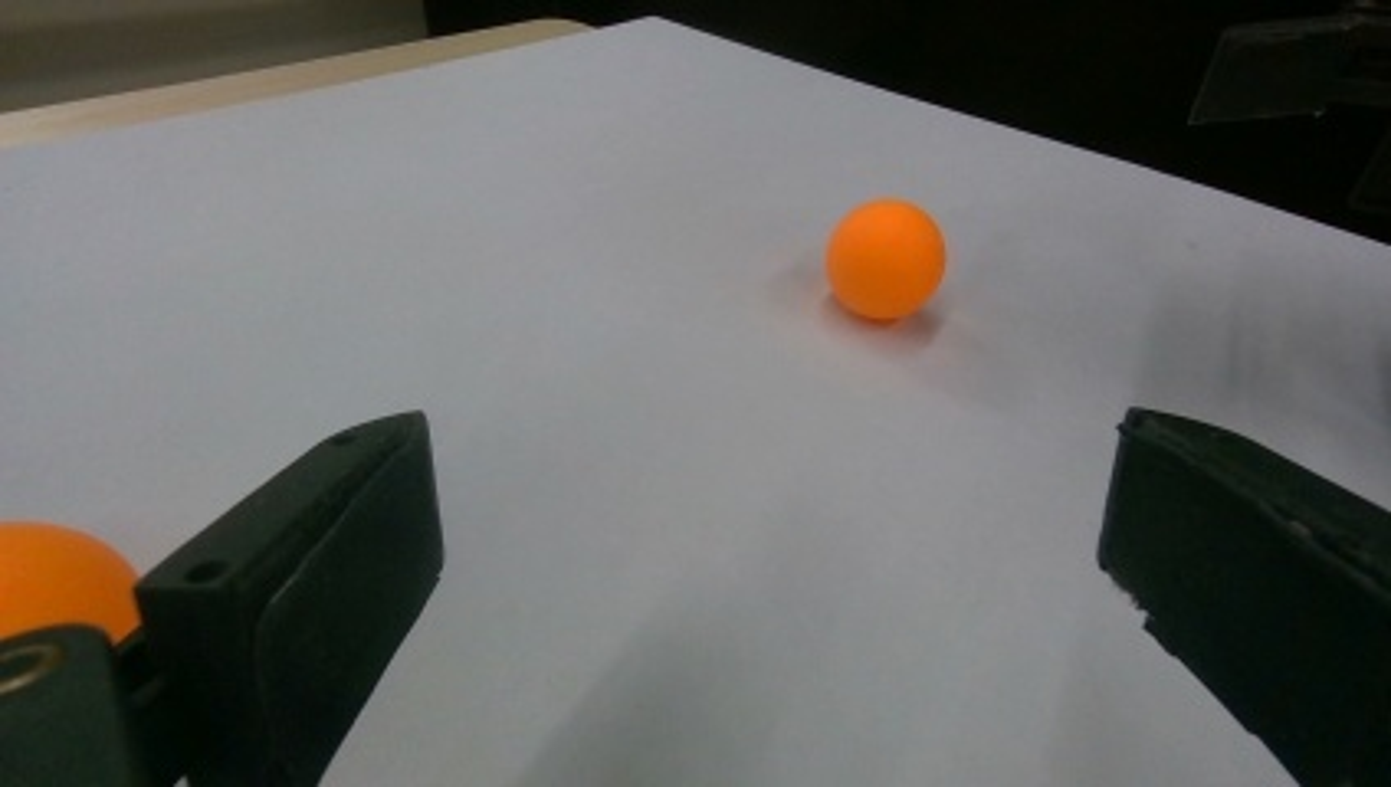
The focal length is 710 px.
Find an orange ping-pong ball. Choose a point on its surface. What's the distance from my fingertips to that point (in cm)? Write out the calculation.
Where the fingertips would meet: pixel (756, 441), depth ~ 11.4 cm
Orange ping-pong ball: pixel (887, 250), depth ~ 22.7 cm
Forward = object depth - fingertip depth = 22.7 - 11.4 = 11.3 cm
Right of the fingertips ~ 5.2 cm
Down from the fingertips ~ -5.3 cm
Distance = sqrt(forward**2 + right**2 + down**2) = sqrt(11.3**2 + 5.2**2 + (-5.3)**2) = 13.5 cm
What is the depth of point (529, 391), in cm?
20.6
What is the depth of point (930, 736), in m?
0.142
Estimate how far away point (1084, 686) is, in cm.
15.4
